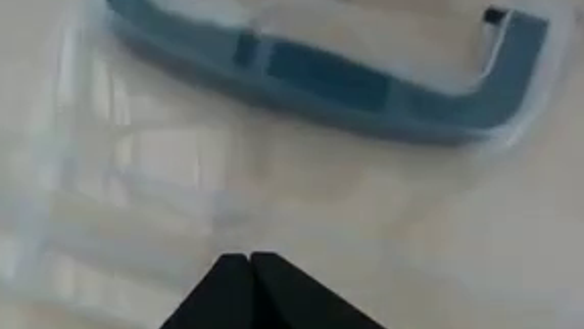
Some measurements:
Query: So how far is the grey handle at (327, 60) from pixel (427, 258)?
Result: 5.2 cm
Query: Need depth of the grey handle at (327, 60) from the camera.
Result: 16.4 cm
Query: How far is pixel (413, 217) from where the picture was taken?
Result: 15.3 cm
Query: Can you tell how far pixel (505, 203) is from the camera?
Result: 16.0 cm
Query: What depth does the camera see pixel (82, 246) at?
Result: 13.3 cm
